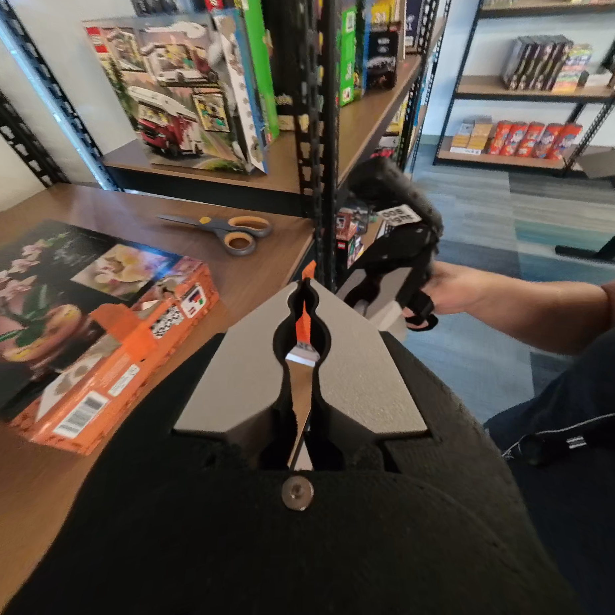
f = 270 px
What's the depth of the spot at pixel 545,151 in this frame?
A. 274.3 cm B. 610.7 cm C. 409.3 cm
A

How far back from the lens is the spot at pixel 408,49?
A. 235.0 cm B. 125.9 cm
B

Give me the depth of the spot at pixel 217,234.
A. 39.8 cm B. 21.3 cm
A

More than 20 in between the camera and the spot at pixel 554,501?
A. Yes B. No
B

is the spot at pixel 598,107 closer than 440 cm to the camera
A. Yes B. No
A

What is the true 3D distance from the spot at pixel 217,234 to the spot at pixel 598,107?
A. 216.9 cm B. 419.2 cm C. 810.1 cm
B

